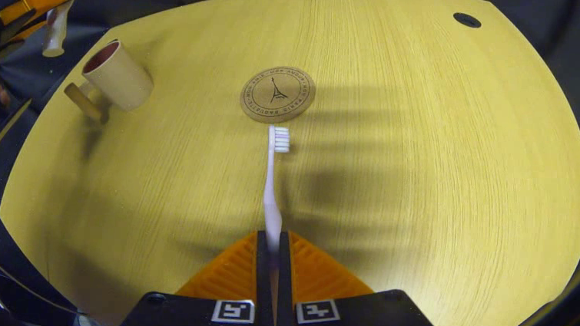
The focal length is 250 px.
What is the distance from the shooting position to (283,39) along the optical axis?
0.346 m

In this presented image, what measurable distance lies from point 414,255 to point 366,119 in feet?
0.573

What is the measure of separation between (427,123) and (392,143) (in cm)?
5.6

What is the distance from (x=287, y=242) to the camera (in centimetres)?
13.7

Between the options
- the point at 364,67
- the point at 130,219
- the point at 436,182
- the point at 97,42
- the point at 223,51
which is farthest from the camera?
the point at 97,42

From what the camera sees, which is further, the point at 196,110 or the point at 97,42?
the point at 97,42

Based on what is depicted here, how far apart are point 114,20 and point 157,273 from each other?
0.762 metres

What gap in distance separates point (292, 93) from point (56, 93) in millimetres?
702

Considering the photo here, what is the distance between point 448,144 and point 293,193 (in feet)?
0.596

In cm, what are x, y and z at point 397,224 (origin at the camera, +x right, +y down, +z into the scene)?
(10.4, 6.9, 21.6)

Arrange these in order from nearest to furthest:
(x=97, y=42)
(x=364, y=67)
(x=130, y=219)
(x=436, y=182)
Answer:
(x=436, y=182), (x=130, y=219), (x=364, y=67), (x=97, y=42)

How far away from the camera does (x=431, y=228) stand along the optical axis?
0.206 meters

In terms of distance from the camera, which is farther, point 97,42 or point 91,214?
point 97,42

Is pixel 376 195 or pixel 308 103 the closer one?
pixel 376 195

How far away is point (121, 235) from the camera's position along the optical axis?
252mm

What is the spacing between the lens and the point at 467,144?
9.00 inches

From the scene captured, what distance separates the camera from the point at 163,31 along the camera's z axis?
436 mm

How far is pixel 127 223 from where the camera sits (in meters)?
0.258

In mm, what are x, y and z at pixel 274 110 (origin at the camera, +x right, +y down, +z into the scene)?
(-18, -73, 292)

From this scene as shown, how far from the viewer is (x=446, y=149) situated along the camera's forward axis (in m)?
0.233

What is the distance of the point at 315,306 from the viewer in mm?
74

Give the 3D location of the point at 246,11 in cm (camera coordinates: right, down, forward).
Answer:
(-8.2, -34.4, 40.4)

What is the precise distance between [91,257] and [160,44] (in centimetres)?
48.2
